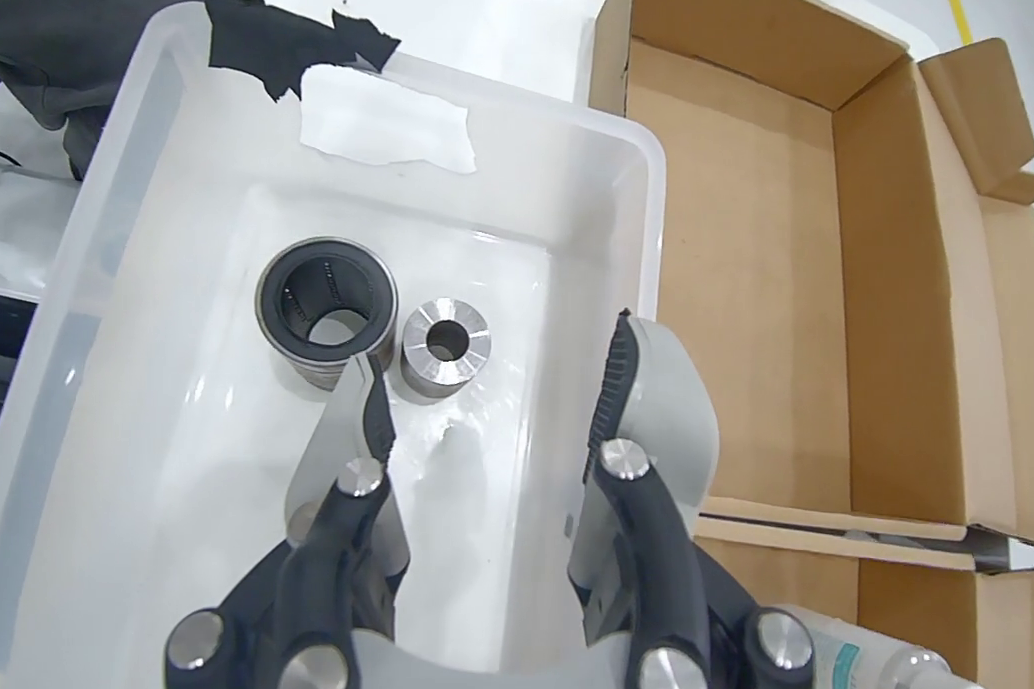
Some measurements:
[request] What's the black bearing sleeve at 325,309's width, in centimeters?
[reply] My estimate is 5.4 centimeters.
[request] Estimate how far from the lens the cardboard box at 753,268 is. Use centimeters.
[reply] Approximately 31.6 centimeters.
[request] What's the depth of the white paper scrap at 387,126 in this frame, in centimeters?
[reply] Close to 20.6 centimeters.
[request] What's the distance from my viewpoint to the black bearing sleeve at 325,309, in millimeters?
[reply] About 233 millimeters.
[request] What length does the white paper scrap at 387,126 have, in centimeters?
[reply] 7.2 centimeters end to end.
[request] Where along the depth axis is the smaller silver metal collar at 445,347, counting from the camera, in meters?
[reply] Looks like 0.225 meters.
